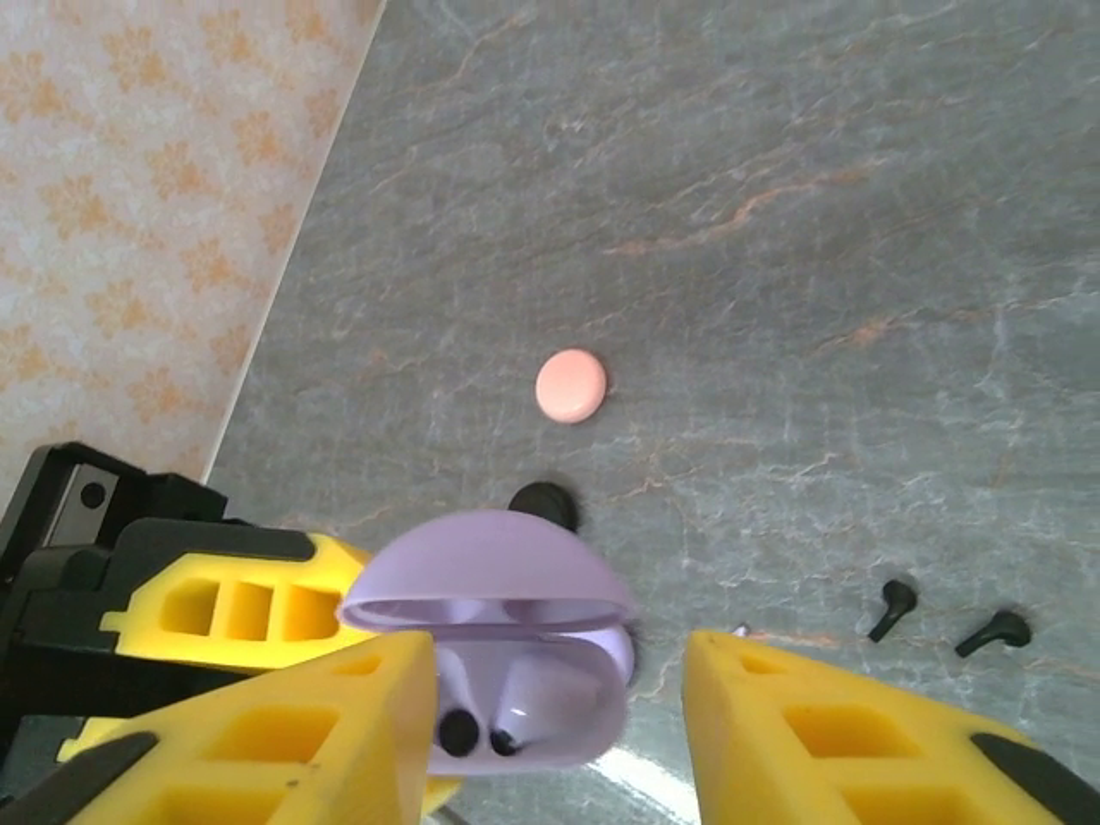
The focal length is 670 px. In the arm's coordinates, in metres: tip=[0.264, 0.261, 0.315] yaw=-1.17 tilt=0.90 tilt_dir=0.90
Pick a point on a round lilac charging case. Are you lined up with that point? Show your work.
Round lilac charging case: pixel (525, 611)
Where the gripper would land, going straight down: (867, 629)
Gap right in the picture: about -0.013 m
Gap up in the picture: about 0.007 m
Picture right, in the arm's axes = (cos(yaw), sin(yaw)) = (cos(-1.17), sin(-1.17)) = (0.390, -0.921)
Picture up, in the arm's axes = (-sin(yaw), cos(yaw)) = (0.921, 0.390)
Move = gap right * picture right + gap up * picture up = -0.013 * (0.390, -0.921) + 0.007 * (0.921, 0.390) = (0.001, 0.015) m
Target = tip + move = (0.264, 0.261) + (0.001, 0.015) = (0.265, 0.276) m
Length of the move = sqrt(0.001^2 + 0.015^2) = 0.015 m
Lined up (within 0.02 m)? 0.015 < 0.02, so yes
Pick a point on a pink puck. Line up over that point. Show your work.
Pink puck: pixel (571, 385)
Where the gripper would land, going straight down: (867, 629)
Gap right in the picture: about -0.157 m
Gap up in the picture: about 0.151 m
Picture right, in the arm's axes = (cos(yaw), sin(yaw)) = (cos(-1.17), sin(-1.17)) = (0.390, -0.921)
Picture up, in the arm's axes = (-sin(yaw), cos(yaw)) = (0.921, 0.390)
Move = gap right * picture right + gap up * picture up = -0.157 * (0.390, -0.921) + 0.151 * (0.921, 0.390) = (0.078, 0.203) m
Target = tip + move = (0.264, 0.261) + (0.078, 0.203) = (0.342, 0.464) m
Length of the move = sqrt(0.078^2 + 0.203^2) = 0.217 m
Lined up already (within 0.02 m)? 0.217 >= 0.02, so no
